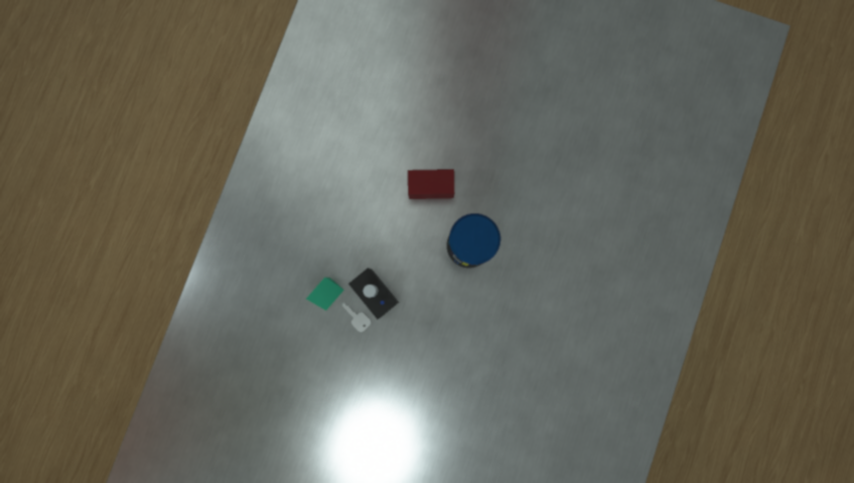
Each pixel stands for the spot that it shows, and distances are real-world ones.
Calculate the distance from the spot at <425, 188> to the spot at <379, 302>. 6.8 inches
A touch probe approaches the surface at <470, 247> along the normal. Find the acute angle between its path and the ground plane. 90 degrees
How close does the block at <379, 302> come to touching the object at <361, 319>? 0.5 inches
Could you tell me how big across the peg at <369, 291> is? 0.6 inches
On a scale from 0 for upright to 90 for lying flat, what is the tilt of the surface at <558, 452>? 90 degrees
